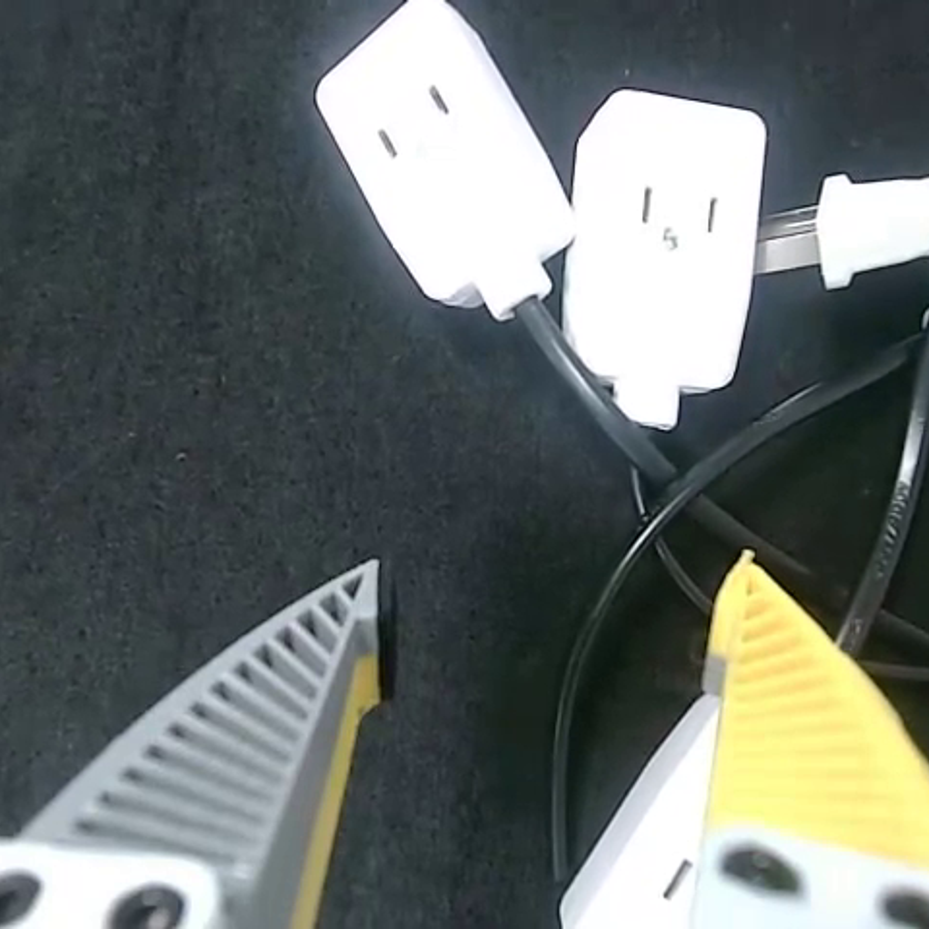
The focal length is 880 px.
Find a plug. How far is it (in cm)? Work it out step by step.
Location: (440, 146)
Edge pixels: (370, 209), (525, 120)
Span in the image = √((525 - 370)² + (209 - 120)²) = 179 px
Physical span ≈ 3.2 cm
Distance = focal length · physical span / span in the image = 880 · 3.2 / 179 = 15.7 cm
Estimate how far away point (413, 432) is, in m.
0.165
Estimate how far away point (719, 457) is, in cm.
15.2
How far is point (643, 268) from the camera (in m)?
0.150
